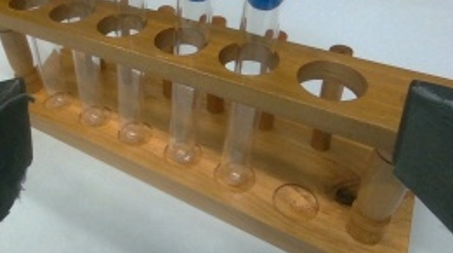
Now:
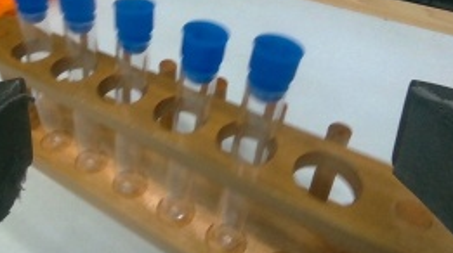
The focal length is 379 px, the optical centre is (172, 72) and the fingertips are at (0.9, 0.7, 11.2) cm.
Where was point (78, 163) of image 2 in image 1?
[82, 119]
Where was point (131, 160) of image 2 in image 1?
[134, 112]
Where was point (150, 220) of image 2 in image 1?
[157, 164]
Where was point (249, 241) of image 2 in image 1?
[257, 176]
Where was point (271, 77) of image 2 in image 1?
out of view
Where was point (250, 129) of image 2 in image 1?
[251, 47]
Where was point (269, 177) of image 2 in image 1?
[274, 83]
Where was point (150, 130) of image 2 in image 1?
[151, 55]
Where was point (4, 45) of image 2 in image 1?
out of view
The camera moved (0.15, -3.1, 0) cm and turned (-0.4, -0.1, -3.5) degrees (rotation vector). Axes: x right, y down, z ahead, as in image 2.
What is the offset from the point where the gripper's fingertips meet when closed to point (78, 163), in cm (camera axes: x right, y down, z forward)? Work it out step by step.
Same point in image 1: (82, 119)
Lens distortion: small
Without the rotation = (82, 119) rotated by (0.4, 0.1, 3.5) degrees = (80, 111)
Shift in y = 111 − 163 = -52 px
Pixels from centre = 111 − 72 = 39 px
Depth = (focal length × move down − pixels from centre × move ahead) / shift = (379 × (-3.1) − 39 × 0) / (-52) = (-1174.9 − 0) / (-52) = -1174.9 / (-52) = 22.6 cm
Right of the camera = (x − centre x) × depth / focal length = (78 − 172) × 22.6 / 379 = -5.6 cm
Down from the camera = (y − centre y) × depth / focal length = (163 − 72) × 22.6 / 379 = 5.4 cm
From the fingertips = (right, down, depth) − fingertips = (-5.6, 5.4, 22.6) − (0.9, 0.7, 11.2) = (-6.5, 4.7, 11.4) cm
Between the fingers? no
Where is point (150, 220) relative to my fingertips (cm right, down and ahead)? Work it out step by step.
Same point in image 1: (157, 164)
Lens distortion: small
Without the rotation = (157, 164) rotated by (0.4, 0.1, 3.5) degrees = (152, 160)
Shift in y = 160 − 220 = -60 px
Pixels from centre = 160 − 72 = 88 px
Depth = (focal length × move down − pixels from centre × move ahead) / shift = (379 × (-3.1) − 88 × 0) / (-60) = (-1174.9 − 0) / (-60) = -1174.9 / (-60) = 19.6 cm
Right of the camera = (x − centre x) × depth / focal length = (150 − 172) × 19.6 / 379 = -1.1 cm
Down from the camera = (y − centre y) × depth / focal length = (220 − 72) × 19.6 / 379 = 7.7 cm
From the fingertips = (right, down, depth) − fingertips = (-1.1, 7.7, 19.6) − (0.9, 0.7, 11.2) = (-2.0, 7.0, 8.4) cm
Between the fingers? no
